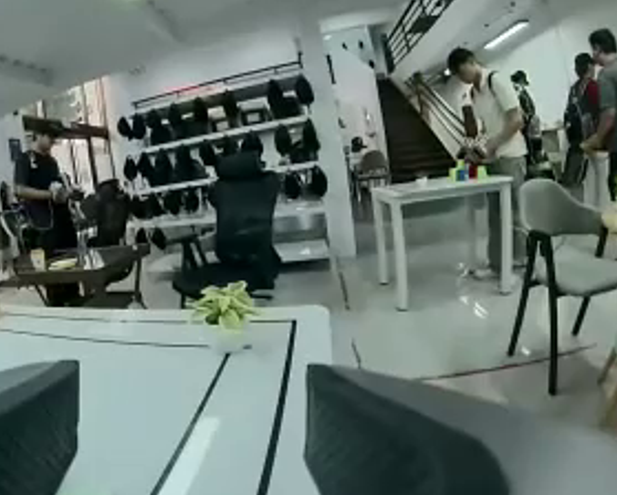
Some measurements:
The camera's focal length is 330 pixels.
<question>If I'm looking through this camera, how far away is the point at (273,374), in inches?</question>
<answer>14.7 in</answer>
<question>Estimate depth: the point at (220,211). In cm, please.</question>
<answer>214.0 cm</answer>
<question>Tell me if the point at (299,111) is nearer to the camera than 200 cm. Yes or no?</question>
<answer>no</answer>
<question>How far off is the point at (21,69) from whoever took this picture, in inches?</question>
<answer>103.7 in</answer>
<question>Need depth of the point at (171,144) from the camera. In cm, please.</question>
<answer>298.9 cm</answer>
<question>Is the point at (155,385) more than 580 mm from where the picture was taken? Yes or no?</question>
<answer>no</answer>
